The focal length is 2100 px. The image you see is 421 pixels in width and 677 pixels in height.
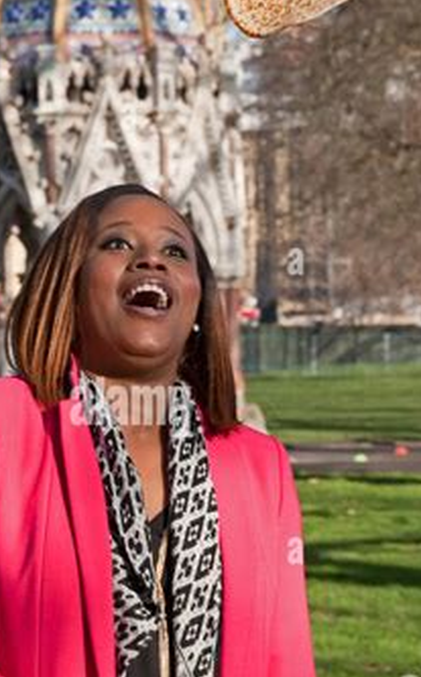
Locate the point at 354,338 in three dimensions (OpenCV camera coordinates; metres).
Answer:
(5.06, 0.01, 73.93)

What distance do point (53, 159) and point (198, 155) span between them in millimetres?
2024

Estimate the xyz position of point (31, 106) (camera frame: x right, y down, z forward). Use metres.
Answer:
(-2.50, -3.23, 29.39)

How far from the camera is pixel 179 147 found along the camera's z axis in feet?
95.5

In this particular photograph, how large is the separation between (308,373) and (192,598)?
6532cm

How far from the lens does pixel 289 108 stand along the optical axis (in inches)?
1662

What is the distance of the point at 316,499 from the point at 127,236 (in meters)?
18.7

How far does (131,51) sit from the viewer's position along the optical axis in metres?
29.0

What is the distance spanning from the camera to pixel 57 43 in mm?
28672

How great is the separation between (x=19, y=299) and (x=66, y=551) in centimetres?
45

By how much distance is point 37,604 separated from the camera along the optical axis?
2.95m

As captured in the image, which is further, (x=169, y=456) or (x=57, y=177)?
(x=57, y=177)

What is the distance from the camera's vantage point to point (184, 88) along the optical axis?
29428 millimetres

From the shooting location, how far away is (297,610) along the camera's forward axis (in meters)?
3.23

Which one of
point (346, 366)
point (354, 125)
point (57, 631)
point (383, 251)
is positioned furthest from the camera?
point (346, 366)

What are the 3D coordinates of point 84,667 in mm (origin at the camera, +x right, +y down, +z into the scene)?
(-179, 468, 2958)

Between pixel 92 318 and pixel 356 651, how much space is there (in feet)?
29.9

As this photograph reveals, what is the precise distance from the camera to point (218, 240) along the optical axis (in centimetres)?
2877

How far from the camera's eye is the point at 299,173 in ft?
150

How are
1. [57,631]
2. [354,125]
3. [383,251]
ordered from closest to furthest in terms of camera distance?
[57,631] → [354,125] → [383,251]

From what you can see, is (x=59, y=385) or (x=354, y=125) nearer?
(x=59, y=385)

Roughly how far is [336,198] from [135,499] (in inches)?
1646

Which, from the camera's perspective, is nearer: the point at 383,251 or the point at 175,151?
the point at 175,151
